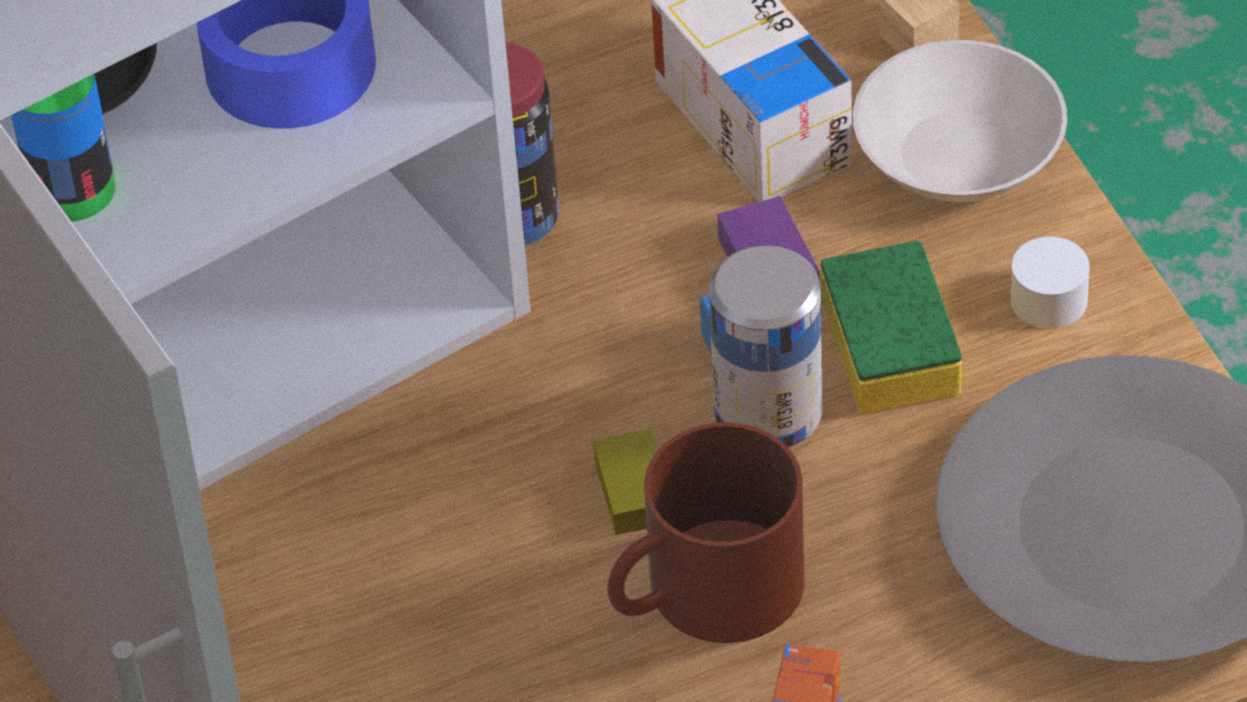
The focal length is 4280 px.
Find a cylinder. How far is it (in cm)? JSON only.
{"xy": [1049, 282], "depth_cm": 264.5}
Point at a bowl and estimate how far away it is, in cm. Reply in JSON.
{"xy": [959, 119], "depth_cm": 277.8}
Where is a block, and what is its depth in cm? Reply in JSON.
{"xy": [624, 477], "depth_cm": 257.6}
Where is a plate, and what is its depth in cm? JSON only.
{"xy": [1106, 507], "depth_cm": 256.5}
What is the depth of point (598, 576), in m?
2.55
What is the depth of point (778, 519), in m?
2.55
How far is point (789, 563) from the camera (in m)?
2.49
